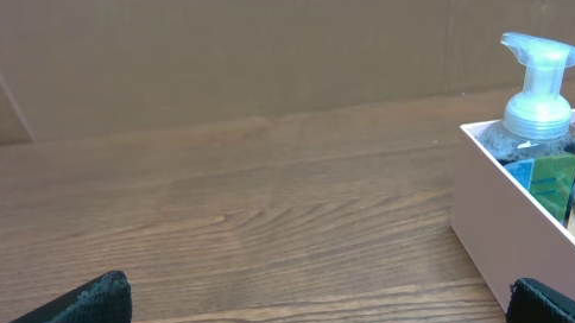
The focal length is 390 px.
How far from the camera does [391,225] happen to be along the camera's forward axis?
1.170 feet

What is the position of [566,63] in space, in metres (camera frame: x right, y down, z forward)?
(0.176, -0.062, 0.226)

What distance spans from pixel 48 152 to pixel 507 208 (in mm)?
619

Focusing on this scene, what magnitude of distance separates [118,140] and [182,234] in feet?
0.93

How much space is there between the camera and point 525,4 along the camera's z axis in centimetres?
52.2

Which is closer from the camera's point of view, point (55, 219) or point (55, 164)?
point (55, 219)

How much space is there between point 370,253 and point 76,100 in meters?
0.50

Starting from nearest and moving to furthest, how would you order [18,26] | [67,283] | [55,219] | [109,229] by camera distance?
[67,283] < [109,229] < [55,219] < [18,26]

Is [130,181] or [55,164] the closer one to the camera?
[130,181]

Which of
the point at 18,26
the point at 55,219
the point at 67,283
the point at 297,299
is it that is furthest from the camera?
the point at 18,26

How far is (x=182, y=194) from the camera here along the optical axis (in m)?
0.46

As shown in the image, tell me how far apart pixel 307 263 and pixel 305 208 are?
75 mm

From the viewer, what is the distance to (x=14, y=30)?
1.793ft

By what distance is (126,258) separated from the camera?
0.38m

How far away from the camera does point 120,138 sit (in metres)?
0.61

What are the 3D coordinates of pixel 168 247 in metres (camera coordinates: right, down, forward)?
(-0.112, 0.082, 0.380)

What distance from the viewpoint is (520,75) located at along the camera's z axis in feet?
1.89

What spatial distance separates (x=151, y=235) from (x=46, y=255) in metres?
0.10

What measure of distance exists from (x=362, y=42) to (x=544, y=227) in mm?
414

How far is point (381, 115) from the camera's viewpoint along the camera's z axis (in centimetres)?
56.0

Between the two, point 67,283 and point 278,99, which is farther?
point 278,99

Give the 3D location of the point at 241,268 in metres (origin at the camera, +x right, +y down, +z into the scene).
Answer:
(-0.039, 0.093, 0.339)

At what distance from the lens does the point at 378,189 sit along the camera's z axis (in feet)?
1.34
